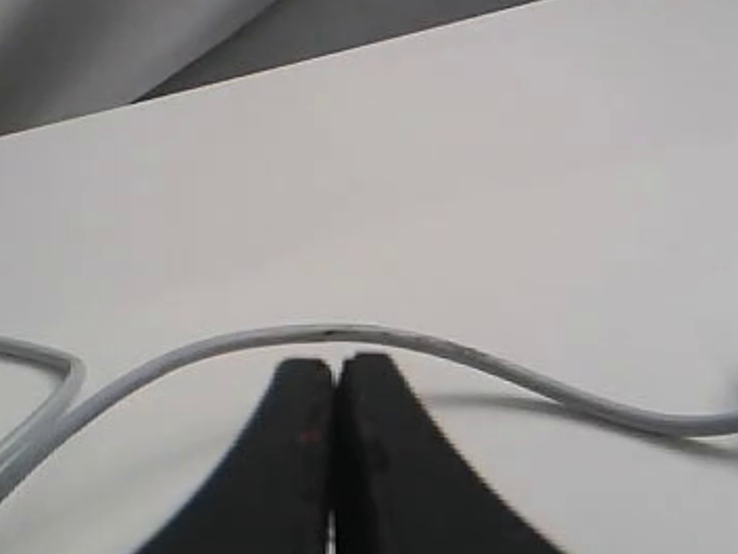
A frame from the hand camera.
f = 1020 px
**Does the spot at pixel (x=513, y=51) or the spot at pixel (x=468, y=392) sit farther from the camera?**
The spot at pixel (x=513, y=51).

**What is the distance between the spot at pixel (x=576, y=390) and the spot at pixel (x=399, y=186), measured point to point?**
18.1 cm.

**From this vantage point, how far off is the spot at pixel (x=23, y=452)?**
38.9 cm.

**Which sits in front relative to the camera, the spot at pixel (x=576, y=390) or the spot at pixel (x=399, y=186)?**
The spot at pixel (x=576, y=390).

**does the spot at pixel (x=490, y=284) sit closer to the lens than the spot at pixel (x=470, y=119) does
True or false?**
True.

